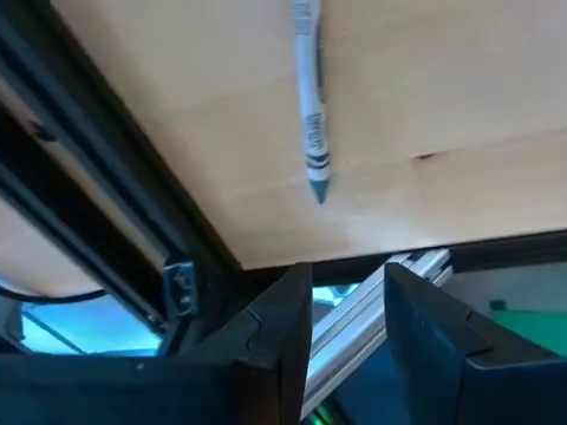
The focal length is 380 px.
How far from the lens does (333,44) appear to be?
12.3 centimetres

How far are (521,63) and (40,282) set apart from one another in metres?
0.300

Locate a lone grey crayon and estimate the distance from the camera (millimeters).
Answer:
[311,100], 133 millimeters

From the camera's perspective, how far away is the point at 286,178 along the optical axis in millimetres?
166

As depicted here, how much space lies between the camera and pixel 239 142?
159 millimetres

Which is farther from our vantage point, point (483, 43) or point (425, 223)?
point (425, 223)

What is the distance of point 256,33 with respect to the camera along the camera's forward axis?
0.126m

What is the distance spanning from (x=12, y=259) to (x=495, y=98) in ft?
0.932

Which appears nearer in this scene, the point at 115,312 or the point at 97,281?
the point at 97,281

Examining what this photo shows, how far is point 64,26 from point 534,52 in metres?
0.156

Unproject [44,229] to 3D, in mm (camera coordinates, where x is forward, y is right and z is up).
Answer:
(198, -117, -8)

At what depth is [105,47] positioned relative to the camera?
143mm

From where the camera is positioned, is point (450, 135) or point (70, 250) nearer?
point (450, 135)

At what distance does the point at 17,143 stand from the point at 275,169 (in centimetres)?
11.2

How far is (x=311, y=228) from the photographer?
0.185 m

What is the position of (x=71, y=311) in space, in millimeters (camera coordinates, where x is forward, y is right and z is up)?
(301, -159, -75)

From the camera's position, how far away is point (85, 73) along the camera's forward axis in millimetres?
144

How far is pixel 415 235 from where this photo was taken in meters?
0.173
